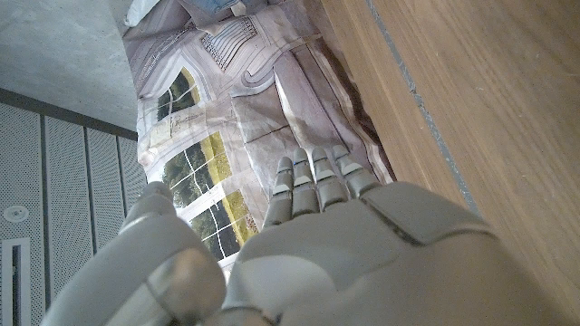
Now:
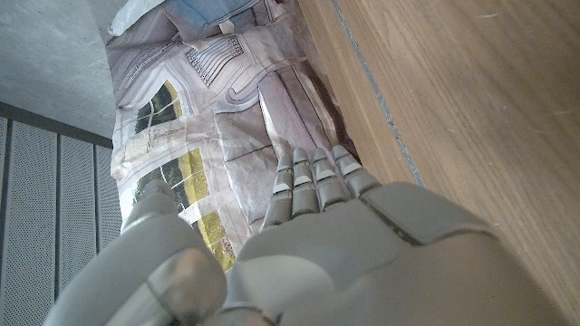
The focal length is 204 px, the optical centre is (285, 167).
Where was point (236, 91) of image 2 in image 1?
[252, 74]
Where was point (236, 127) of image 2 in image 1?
[254, 109]
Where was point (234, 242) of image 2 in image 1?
[257, 218]
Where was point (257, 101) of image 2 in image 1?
[273, 83]
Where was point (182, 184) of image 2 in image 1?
[206, 166]
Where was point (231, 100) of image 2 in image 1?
[247, 84]
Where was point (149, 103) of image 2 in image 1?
[167, 91]
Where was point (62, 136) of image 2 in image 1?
[88, 128]
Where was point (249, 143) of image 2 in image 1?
[267, 124]
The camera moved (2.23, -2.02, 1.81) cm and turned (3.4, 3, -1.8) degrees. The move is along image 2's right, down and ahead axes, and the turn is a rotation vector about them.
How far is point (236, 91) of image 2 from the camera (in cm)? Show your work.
In image 1: (252, 74)
Lens distortion: small, but non-square pixels can throw off triangulation
Depth by eye ≈ 67.7 cm
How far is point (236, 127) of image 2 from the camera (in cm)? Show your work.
In image 1: (254, 109)
Lens distortion: small
With the camera's turn undone = (254, 109) rotated by (-3.4, -3, 1.8) degrees = (245, 120)
Disparity in x = 245 − 236 = 9 px, too small to triangulate
Depth by eye ≈ 64.6 cm
